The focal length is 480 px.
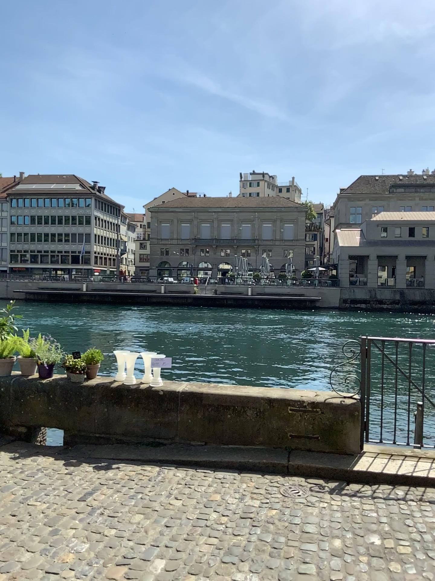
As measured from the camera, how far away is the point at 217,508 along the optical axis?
3316 millimetres

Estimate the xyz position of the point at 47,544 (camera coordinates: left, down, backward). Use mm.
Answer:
(990, 1480, -2797)

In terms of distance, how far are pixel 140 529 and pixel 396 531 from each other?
1603mm

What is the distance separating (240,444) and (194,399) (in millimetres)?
598

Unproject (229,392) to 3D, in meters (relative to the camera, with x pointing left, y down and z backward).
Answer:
(-0.10, 0.99, -4.61)

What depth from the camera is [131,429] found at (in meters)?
4.74

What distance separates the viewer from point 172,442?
15.3 feet

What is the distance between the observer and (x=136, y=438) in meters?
4.72

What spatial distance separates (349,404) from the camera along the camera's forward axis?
4.38 meters

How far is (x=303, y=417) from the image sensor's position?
443cm

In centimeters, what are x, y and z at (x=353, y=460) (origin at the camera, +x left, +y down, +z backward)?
(-118, 150, -423)

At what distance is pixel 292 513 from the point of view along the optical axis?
326 centimetres

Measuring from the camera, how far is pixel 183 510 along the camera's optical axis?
3297 millimetres

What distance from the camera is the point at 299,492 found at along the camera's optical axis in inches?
141
